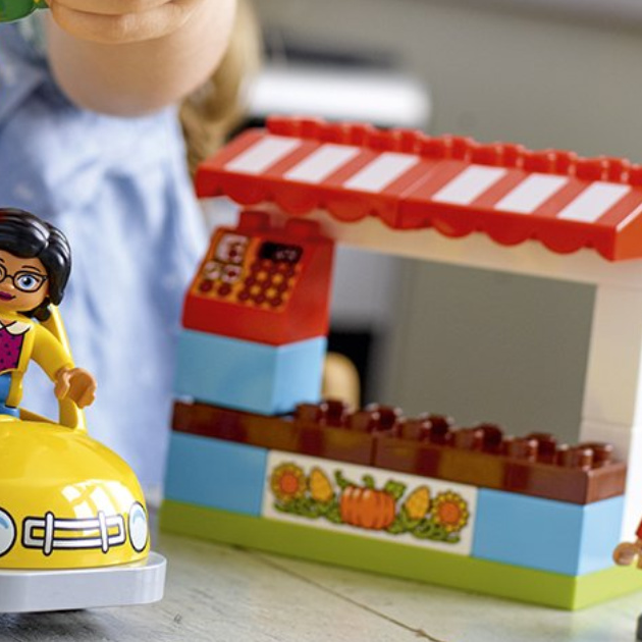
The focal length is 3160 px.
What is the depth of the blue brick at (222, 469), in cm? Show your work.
Edge pixels: (166, 466), (265, 484)
True span ≈ 2.9 cm
Span in the image = √((265 - 166)² + (484 - 466)²) = 101 px
Depth = focal length · true span / span in the image = 3160 · 2.9 / 101 = 90.7 cm
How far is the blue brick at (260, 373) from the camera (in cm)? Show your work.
Edge pixels: (176, 370), (322, 378)
True span ≈ 4.1 cm
Span in the image = √((322 - 176)² + (378 - 370)²) = 146 px
Depth = focal length · true span / span in the image = 3160 · 4.1 / 146 = 88.7 cm
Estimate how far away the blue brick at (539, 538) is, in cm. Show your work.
Edge pixels: (473, 530), (621, 537)
True span ≈ 4.0 cm
Span in the image = √((621 - 473)² + (537 - 530)²) = 148 px
Depth = focal length · true span / span in the image = 3160 · 4.0 / 148 = 85.4 cm
